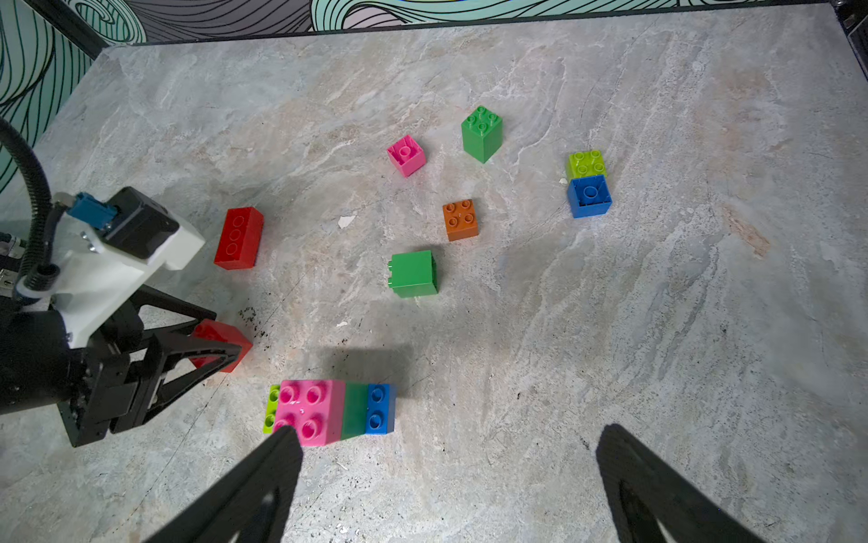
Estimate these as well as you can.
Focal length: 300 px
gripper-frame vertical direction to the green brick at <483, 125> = up
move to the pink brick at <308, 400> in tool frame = 75 mm left / 49 mm down / 58 mm forward
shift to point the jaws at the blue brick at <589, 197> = 151 mm right / 8 mm up
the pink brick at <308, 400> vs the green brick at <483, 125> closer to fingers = the pink brick
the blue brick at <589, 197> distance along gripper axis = 255 mm
